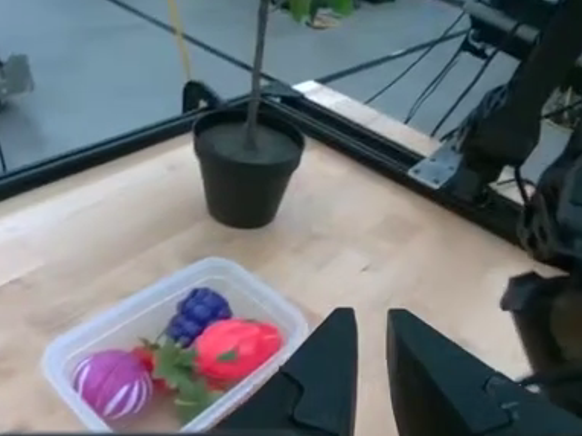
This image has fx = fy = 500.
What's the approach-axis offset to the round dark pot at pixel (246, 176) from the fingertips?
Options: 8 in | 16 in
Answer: 16 in
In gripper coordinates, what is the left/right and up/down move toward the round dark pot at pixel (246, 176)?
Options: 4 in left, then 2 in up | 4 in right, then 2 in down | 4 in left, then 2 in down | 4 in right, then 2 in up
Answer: 4 in left, then 2 in down
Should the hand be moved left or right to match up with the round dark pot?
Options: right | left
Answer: left
